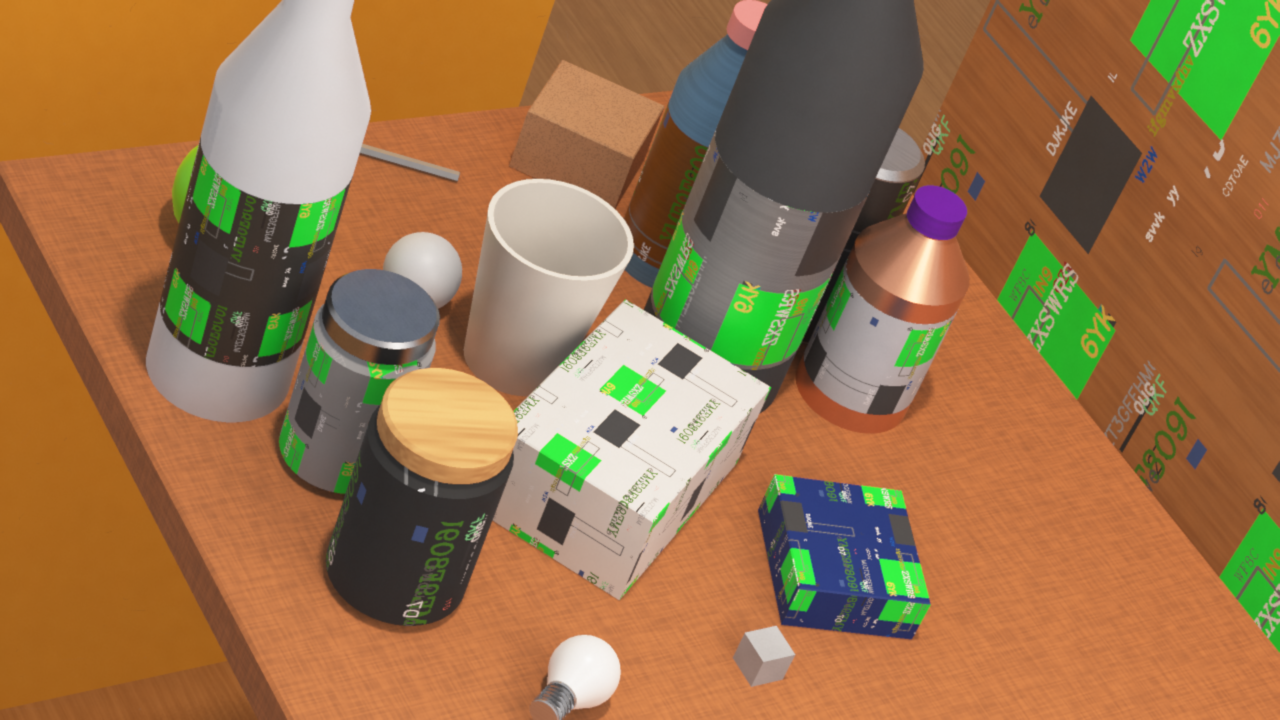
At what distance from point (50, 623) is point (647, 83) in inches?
49.96

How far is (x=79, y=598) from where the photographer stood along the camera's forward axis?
2.34 meters

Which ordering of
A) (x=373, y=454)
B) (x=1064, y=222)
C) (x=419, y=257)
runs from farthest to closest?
(x=1064, y=222), (x=419, y=257), (x=373, y=454)

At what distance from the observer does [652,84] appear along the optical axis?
3.37 meters

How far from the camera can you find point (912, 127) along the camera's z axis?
346.7cm

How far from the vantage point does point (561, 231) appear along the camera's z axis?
4.943 feet

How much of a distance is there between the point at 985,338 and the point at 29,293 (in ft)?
2.50

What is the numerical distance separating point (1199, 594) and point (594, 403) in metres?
0.38

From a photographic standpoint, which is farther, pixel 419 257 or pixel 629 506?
pixel 419 257

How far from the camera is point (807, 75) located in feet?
4.56

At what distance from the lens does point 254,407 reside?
4.676 feet

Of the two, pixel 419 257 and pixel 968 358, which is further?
pixel 968 358

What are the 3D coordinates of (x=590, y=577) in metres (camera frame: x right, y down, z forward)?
(-0.025, 0.111, 1.417)

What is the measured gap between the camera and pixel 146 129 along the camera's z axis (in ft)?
6.52

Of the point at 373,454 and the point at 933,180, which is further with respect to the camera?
the point at 933,180

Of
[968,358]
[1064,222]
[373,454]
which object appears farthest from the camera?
[1064,222]

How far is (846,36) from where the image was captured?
1383 mm

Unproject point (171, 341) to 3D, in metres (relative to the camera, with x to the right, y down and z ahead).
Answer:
(-0.237, -0.009, 1.404)

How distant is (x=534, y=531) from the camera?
141.9cm

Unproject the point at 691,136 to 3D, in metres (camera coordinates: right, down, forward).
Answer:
(0.029, -0.124, 1.540)

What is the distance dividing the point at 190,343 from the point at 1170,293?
2.218 ft

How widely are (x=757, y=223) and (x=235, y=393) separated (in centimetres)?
28.4

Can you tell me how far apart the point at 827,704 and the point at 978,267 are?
1.921 feet
